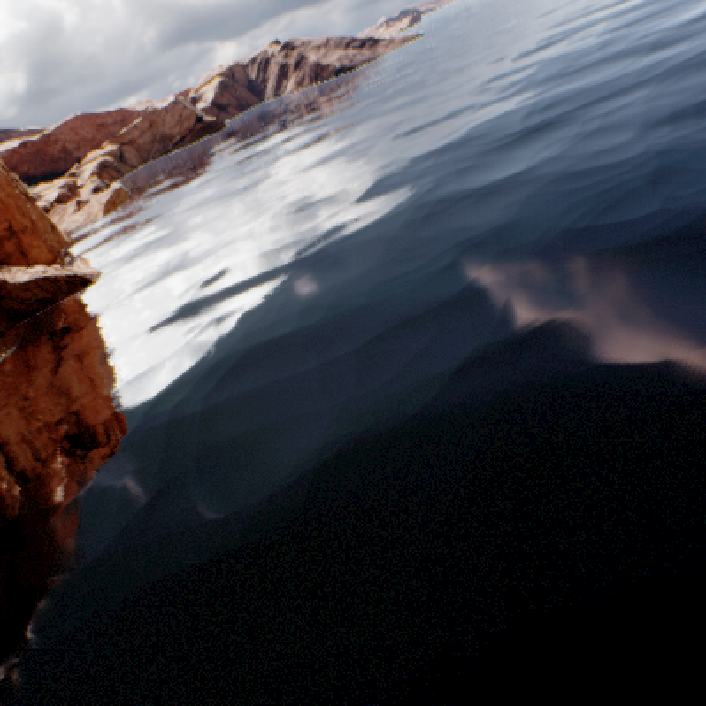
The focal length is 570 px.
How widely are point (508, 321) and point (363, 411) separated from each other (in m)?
4.37

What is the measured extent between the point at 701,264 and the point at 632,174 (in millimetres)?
7281

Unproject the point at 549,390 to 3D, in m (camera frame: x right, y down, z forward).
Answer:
(3.84, 0.78, 11.42)

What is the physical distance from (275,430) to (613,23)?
2000 inches

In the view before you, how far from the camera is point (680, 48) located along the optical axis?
33.4 m

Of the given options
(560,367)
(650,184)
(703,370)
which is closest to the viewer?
(703,370)

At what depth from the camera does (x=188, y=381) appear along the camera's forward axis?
17.3 metres

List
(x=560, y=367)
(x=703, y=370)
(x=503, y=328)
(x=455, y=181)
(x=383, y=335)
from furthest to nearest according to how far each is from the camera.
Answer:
(x=455, y=181)
(x=383, y=335)
(x=503, y=328)
(x=560, y=367)
(x=703, y=370)

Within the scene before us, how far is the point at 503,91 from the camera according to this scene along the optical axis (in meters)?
41.1

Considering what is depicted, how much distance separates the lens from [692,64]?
29.6 meters

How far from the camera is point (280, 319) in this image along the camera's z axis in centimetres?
1923

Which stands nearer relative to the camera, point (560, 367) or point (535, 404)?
point (535, 404)

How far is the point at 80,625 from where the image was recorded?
379 inches

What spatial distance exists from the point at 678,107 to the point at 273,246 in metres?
17.5

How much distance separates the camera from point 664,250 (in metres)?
14.9

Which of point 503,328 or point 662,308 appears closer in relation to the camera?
point 662,308

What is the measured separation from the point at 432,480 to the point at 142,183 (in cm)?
7720

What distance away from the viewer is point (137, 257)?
1428 inches

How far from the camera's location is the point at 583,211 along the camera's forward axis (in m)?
18.6

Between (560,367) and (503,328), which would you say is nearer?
(560,367)

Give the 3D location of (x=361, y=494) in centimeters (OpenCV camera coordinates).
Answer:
(15, 267, 1040)

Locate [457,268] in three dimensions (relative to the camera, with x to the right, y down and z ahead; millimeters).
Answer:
(3175, -2543, 18081)

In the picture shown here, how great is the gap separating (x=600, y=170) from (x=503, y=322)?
398 inches
